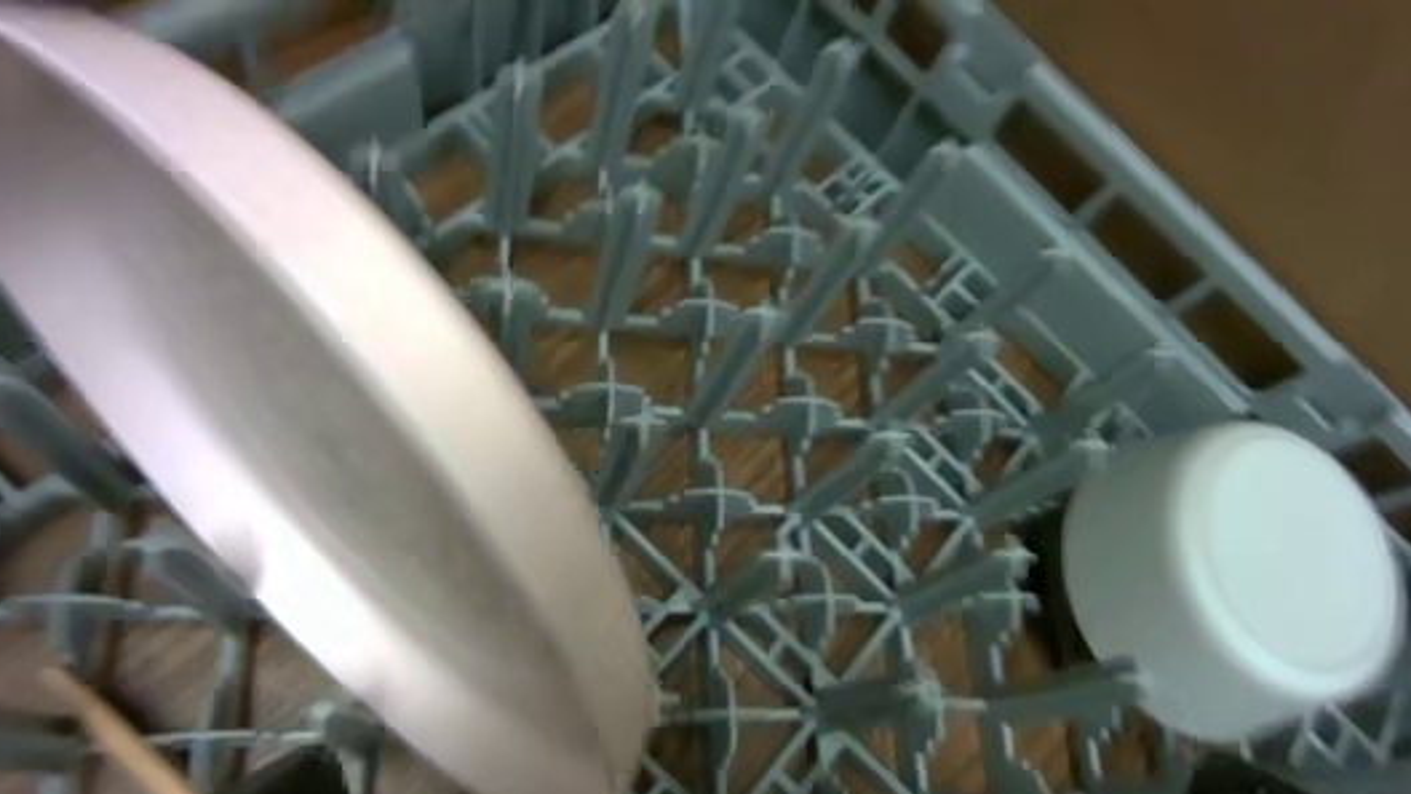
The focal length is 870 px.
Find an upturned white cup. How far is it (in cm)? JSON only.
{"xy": [1235, 573], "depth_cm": 28.0}
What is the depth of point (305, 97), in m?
0.272
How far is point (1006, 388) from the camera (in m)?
0.384
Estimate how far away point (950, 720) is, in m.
0.327
